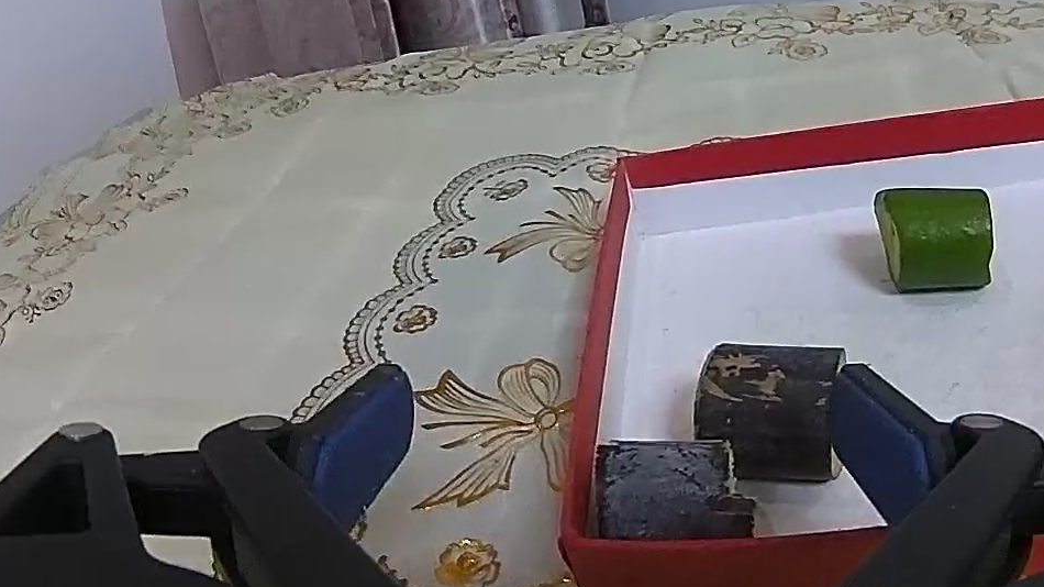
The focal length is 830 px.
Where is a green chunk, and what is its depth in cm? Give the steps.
Position in the image: (937, 235)
Edge pixels: (932, 188), (936, 289)
Size in the image = √((936 - 932)² + (289 - 188)²) = 101 px
Physical size ≈ 3.2 cm
Depth = focal length · physical size / size in the image = 830 · 3.2 / 101 = 26.3 cm
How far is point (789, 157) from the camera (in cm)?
31.6
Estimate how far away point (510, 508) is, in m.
0.211
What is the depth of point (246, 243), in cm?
38.7
